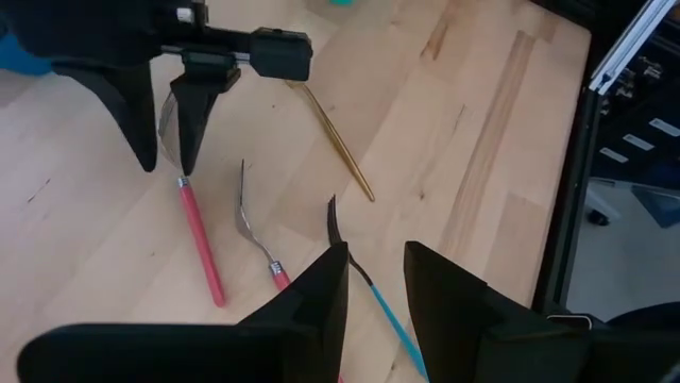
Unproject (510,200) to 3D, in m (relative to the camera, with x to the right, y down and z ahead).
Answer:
(0.163, 0.005, 0.333)

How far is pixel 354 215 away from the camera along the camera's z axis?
0.299m

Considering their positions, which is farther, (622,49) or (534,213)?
(622,49)

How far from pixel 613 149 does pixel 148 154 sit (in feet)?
2.177

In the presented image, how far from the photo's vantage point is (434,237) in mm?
304

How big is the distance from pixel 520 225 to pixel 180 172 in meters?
0.310

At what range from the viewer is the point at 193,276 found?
258 millimetres

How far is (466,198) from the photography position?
0.326 meters

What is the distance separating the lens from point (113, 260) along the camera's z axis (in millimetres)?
252

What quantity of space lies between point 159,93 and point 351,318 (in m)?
0.261

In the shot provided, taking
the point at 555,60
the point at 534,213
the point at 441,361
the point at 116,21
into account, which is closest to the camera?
the point at 441,361

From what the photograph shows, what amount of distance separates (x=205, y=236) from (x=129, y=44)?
150mm

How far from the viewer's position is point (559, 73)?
16.31 inches

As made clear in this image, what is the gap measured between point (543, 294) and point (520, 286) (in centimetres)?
2.0

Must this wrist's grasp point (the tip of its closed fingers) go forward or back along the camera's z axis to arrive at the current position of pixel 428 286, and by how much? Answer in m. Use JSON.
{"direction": "back", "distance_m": 0.028}

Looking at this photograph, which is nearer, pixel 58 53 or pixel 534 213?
pixel 58 53

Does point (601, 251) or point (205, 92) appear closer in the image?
point (205, 92)

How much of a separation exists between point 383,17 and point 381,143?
0.170 m

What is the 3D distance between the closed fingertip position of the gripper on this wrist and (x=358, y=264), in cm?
17.8

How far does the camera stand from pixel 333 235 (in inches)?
11.27

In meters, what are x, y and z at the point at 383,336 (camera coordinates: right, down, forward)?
(0.031, 0.109, 0.265)

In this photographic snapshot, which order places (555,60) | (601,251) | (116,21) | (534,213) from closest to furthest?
1. (116,21)
2. (534,213)
3. (555,60)
4. (601,251)

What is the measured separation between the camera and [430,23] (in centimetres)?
40.8

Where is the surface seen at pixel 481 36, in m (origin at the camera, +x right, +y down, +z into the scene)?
(0.168, -0.192, 0.415)

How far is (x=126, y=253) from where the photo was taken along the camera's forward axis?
0.838ft

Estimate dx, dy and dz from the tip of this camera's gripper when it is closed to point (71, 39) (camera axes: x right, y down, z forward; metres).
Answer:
(-0.123, -0.083, 0.031)

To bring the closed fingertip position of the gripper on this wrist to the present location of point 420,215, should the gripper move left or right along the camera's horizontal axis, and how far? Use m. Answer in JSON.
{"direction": "right", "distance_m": 0.059}
